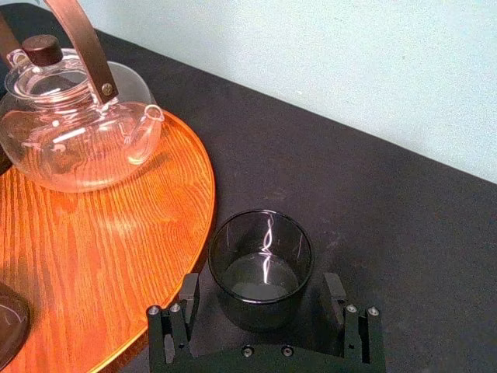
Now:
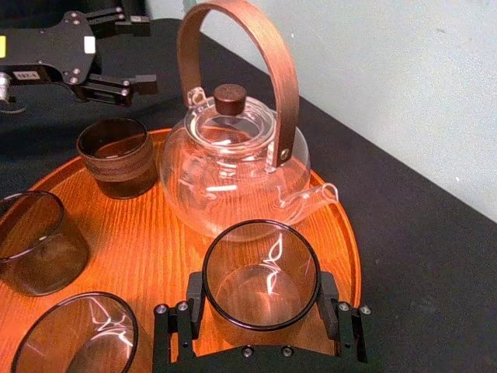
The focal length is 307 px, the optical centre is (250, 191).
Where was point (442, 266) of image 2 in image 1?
[290, 164]
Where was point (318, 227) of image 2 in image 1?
[181, 160]
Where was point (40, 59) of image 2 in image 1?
out of view
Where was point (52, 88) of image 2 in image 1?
out of view
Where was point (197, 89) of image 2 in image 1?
[16, 51]
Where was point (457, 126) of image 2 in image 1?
[282, 44]
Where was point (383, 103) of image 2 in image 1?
[225, 41]
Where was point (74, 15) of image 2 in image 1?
out of view
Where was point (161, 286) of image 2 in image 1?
[30, 249]
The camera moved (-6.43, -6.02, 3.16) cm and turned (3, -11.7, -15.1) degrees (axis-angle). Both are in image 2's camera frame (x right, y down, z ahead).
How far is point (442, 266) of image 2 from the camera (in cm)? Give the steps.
Same point in image 1: (290, 164)
Lens distortion: small
Corrected for the turn = (290, 164) rotated by (-3, 11.7, 15.1) degrees = (359, 199)
Disparity in x = 359 − 442 = -83 px
Pixels from centre = 359 − 250 = 109 px
Depth = (focal length × move right − pixels from centre × move ahead) / disparity = (307 × (-6.43) − 109 × 3.16) / (-83) = (-1974.01 − 344.44) / (-83) = -2318.45 / (-83) = 27.9 cm
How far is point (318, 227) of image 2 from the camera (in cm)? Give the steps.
Same point in image 1: (181, 160)
Lens distortion: small
Corrected for the turn = (181, 160) rotated by (-3, 11.7, 15.1) degrees = (252, 168)
Disparity in x = 252 − 318 = -66 px
Pixels from centre = 252 − 250 = 2 px
Depth = (focal length × move right − pixels from centre × move ahead) / disparity = (307 × (-6.43) − 2 × 3.16) / (-66) = (-1974.01 − 6.32) / (-66) = -1980.33 / (-66) = 30.0 cm
